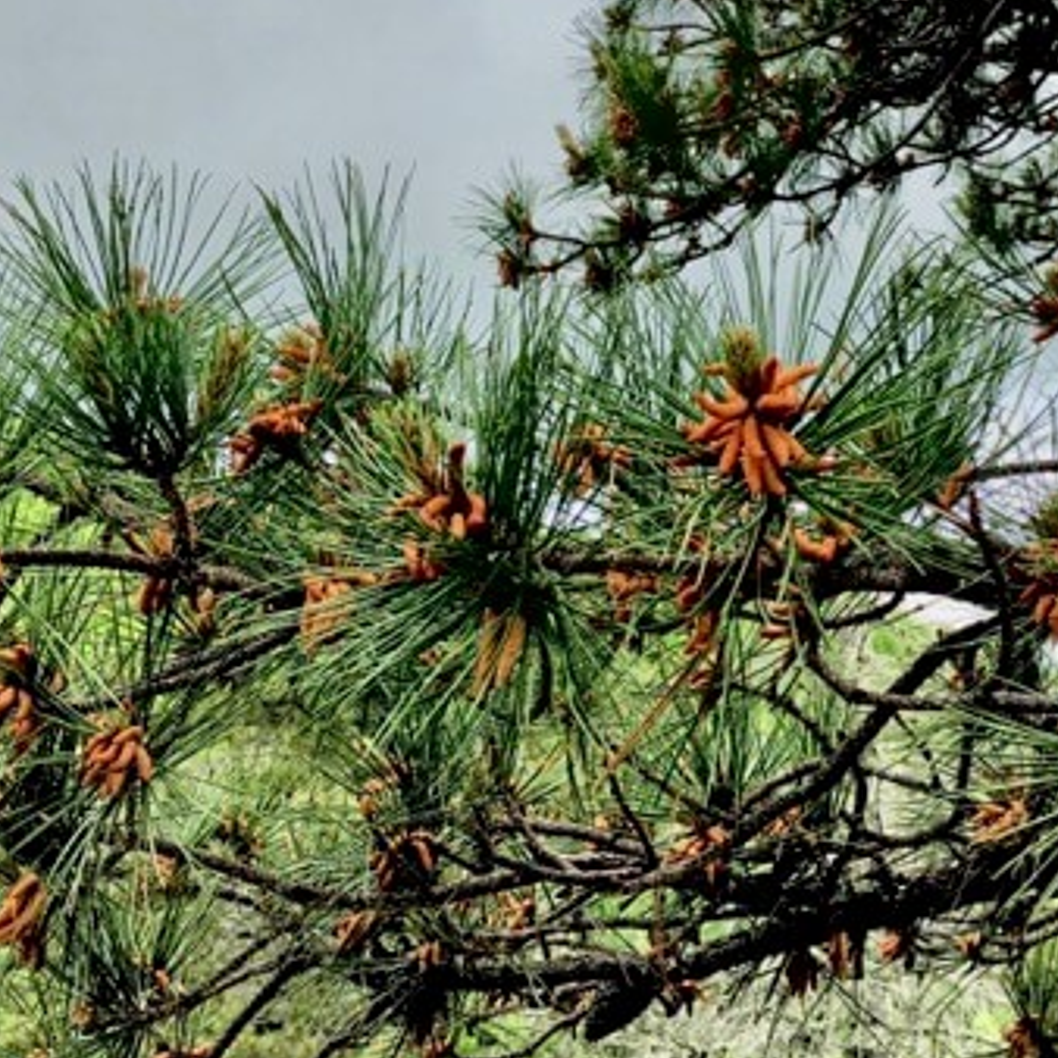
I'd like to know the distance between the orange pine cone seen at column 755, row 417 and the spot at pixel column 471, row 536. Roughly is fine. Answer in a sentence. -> The distance separating the orange pine cone seen at column 755, row 417 and the spot at pixel column 471, row 536 is roughly 171 mm.
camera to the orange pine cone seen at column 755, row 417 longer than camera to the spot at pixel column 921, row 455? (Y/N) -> N
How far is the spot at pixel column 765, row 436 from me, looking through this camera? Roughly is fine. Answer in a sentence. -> The distance from the camera to the spot at pixel column 765, row 436 comes out to 744 mm.
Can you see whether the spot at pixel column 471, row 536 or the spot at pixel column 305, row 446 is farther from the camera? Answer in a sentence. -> Comparing the spot at pixel column 305, row 446 and the spot at pixel column 471, row 536, the more distant object is the spot at pixel column 305, row 446.
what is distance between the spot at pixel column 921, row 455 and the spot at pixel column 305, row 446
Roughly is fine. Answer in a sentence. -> In the real scene, the spot at pixel column 921, row 455 and the spot at pixel column 305, row 446 are separated by 339 mm, point to point.
